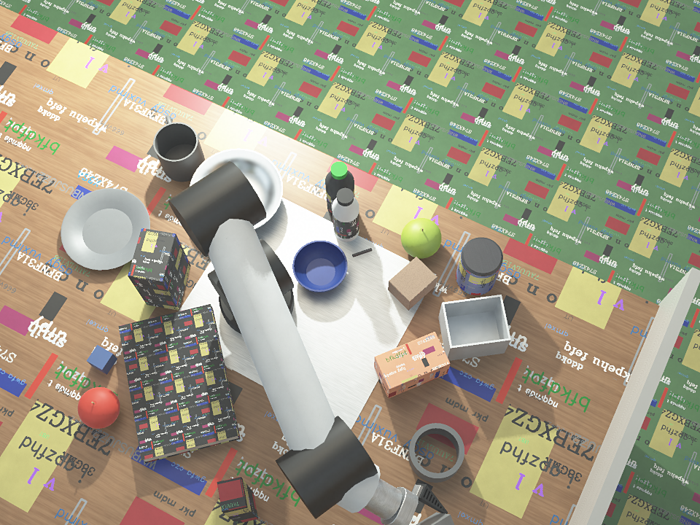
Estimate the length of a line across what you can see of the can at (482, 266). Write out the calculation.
Real span ~ 7.1 cm
Opposite edges: (459, 259), (498, 272)
Span in the image = sqrt((498 - 459)**2 + (272 - 259)**2) = 41 px
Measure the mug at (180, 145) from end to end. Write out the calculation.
Real span ~ 10.1 cm
Opposite edges: (165, 173), (191, 127)
Span in the image = sqrt((191 - 165)**2 + (173 - 127)**2) = 53 px
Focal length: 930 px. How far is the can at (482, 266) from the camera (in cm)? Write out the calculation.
Depth = focal length * real span / span in the image = 930 * 7.1 / 41 = 161.0 cm
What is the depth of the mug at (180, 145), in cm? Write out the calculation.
Depth = focal length * real span / span in the image = 930 * 10.1 / 53 = 177.2 cm
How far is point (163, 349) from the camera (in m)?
1.664
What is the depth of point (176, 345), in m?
1.666
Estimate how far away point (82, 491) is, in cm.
160.5
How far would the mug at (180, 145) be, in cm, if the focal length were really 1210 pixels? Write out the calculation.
Depth = focal length * real span / span in the image = 1210 * 10.1 / 53 = 230.6 cm
